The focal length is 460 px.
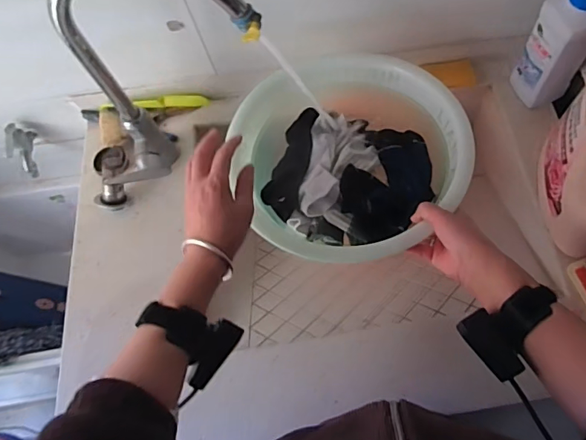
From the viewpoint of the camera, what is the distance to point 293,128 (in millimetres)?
748

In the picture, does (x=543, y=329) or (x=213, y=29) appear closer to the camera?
(x=543, y=329)

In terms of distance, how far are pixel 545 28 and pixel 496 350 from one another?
1.636ft

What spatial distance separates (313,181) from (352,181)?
0.180ft

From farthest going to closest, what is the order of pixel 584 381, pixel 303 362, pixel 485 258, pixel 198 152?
pixel 303 362
pixel 198 152
pixel 485 258
pixel 584 381

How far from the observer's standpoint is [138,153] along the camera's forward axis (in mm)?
743

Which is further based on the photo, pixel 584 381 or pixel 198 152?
pixel 198 152

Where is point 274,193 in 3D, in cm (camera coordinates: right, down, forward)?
(-2.4, -3.9, 66.5)

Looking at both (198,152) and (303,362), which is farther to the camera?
(303,362)

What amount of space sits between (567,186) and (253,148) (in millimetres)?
462

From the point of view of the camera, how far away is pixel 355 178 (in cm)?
63.4

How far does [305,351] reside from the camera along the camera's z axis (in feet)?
2.28

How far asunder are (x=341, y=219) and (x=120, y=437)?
0.36 m

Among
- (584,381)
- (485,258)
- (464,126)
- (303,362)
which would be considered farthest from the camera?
(303,362)

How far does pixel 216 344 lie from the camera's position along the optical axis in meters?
0.50

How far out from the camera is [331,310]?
2.475 feet

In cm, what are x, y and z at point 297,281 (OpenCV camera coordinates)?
(1.0, 10.4, 81.4)

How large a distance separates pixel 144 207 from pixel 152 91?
0.661 ft

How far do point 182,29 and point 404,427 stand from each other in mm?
634

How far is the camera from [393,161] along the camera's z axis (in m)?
0.70

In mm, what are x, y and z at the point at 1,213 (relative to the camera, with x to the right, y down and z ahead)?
(-723, -23, 1259)

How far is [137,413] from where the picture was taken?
0.41 meters

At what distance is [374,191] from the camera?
63.1 cm
